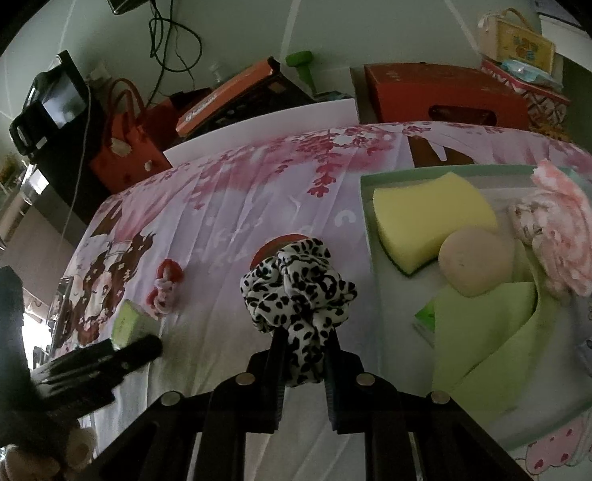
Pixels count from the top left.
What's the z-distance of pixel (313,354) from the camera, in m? 0.093 metres.
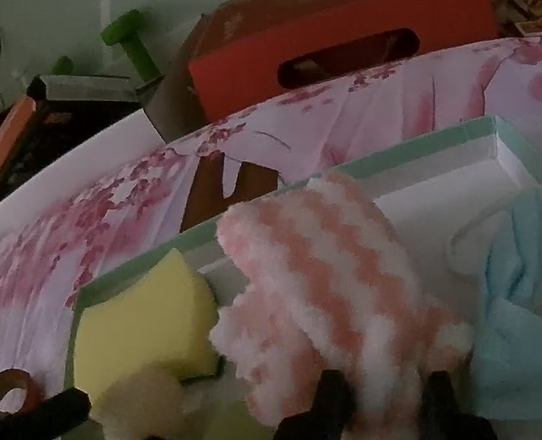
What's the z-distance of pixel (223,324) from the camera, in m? 0.139 metres.
